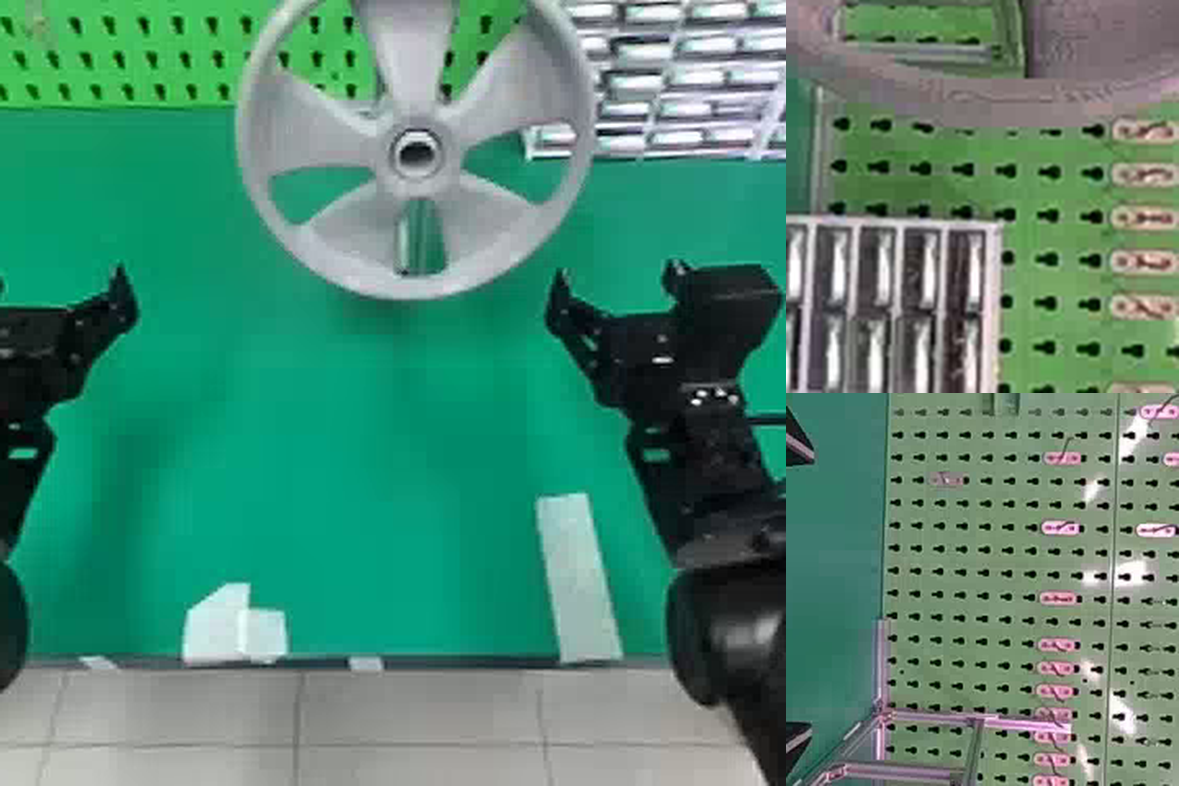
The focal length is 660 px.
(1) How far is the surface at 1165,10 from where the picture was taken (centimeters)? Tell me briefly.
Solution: That's 23.3 centimeters.
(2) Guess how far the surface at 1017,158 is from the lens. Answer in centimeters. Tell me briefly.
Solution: Depth: 75.8 centimeters.
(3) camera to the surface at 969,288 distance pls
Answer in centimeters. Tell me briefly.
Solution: Roughly 60.3 centimeters from the viewpoint.
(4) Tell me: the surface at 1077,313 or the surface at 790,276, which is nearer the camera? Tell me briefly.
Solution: The nearer one is the surface at 790,276.
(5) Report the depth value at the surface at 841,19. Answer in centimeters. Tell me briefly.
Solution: Roughly 78.0 centimeters from the viewpoint.
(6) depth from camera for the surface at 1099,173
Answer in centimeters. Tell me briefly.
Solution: That's 75.9 centimeters.
